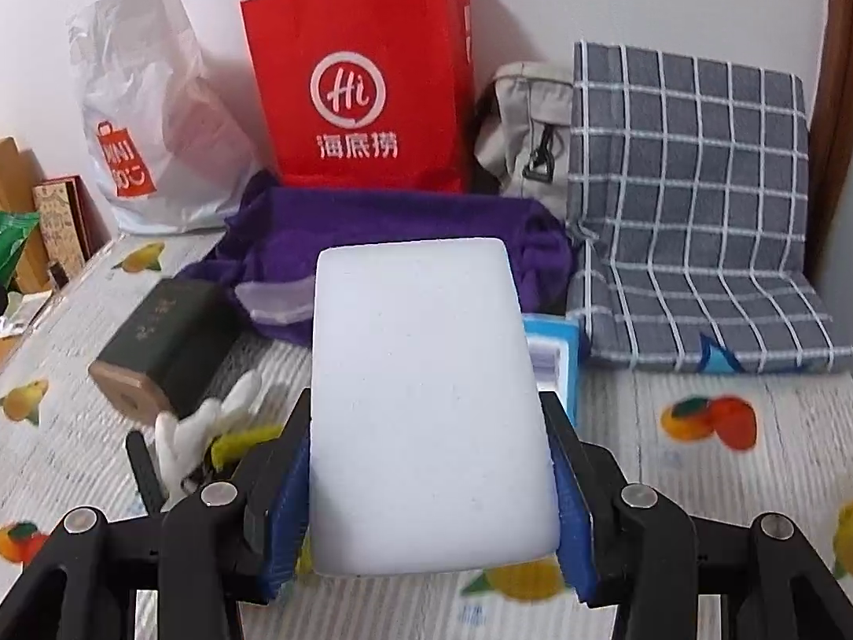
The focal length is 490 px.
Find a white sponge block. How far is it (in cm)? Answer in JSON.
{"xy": [430, 455], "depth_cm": 8.9}
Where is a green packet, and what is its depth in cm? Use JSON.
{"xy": [16, 227], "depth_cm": 19.3}
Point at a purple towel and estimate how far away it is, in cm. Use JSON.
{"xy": [273, 242], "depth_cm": 54.0}
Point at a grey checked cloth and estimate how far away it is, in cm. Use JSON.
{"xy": [688, 156], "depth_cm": 40.1}
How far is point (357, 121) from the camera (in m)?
0.50
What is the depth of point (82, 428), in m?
0.34
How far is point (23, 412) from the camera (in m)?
0.35
